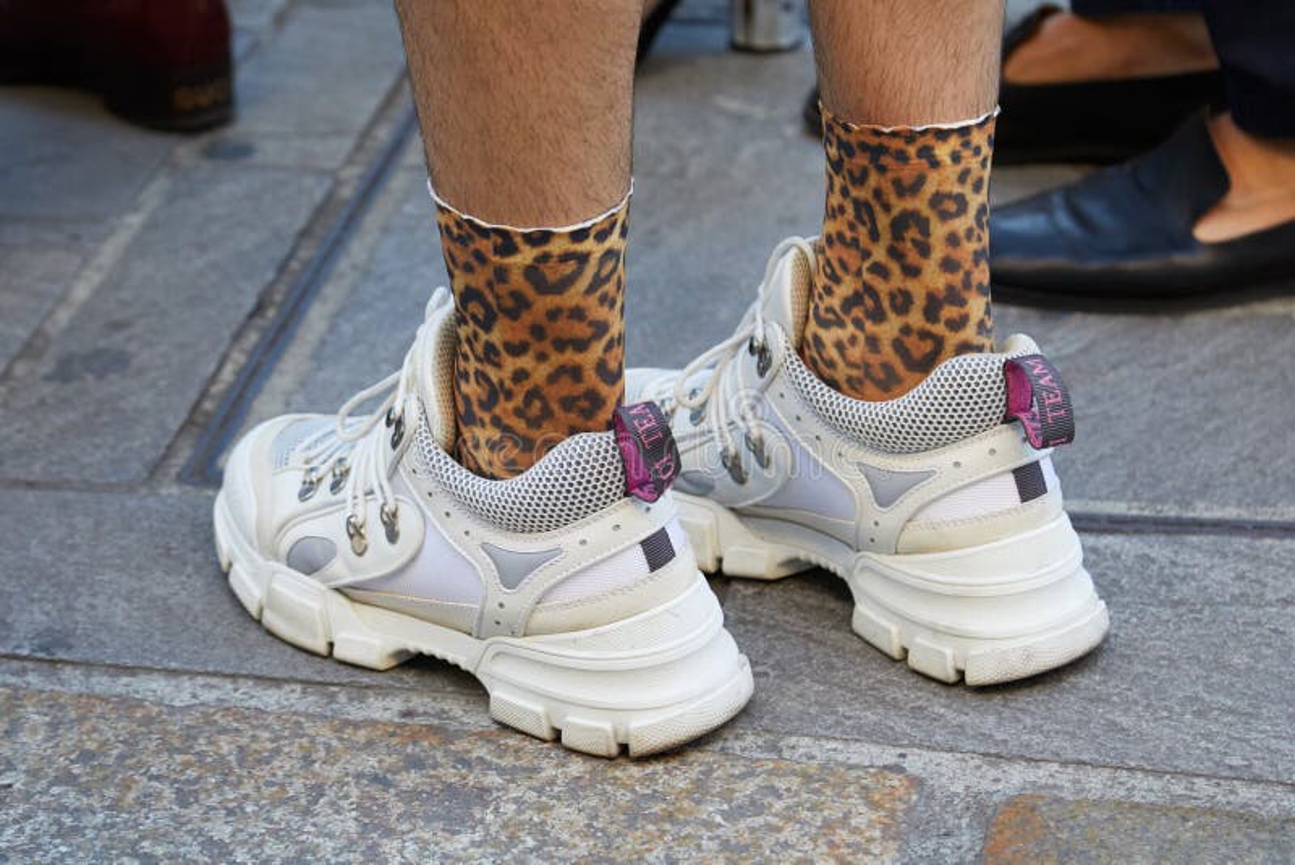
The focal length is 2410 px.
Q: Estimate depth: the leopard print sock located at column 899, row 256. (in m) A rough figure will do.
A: Approximately 1.21 m.
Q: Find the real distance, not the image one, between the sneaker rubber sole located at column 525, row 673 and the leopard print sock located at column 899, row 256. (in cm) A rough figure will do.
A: My estimate is 28 cm.
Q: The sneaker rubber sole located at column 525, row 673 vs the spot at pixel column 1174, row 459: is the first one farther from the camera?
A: no
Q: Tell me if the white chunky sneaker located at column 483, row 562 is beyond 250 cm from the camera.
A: no
